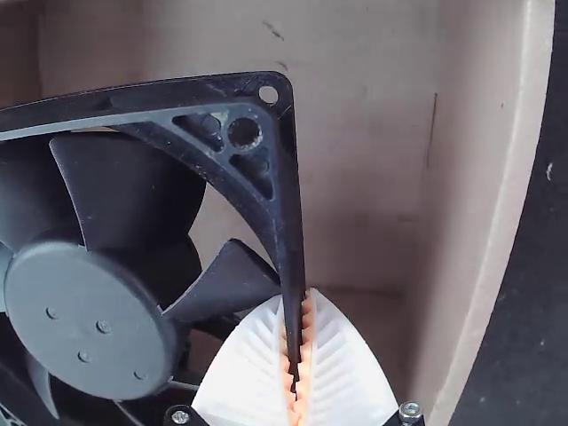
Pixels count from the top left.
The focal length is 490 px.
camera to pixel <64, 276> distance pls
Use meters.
0.112 meters
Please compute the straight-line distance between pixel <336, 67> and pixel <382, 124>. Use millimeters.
26 millimeters
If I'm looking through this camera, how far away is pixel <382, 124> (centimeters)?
16.8 centimeters
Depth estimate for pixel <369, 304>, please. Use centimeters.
20.0 centimeters
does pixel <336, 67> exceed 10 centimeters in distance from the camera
yes
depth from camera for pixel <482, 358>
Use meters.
0.205 meters
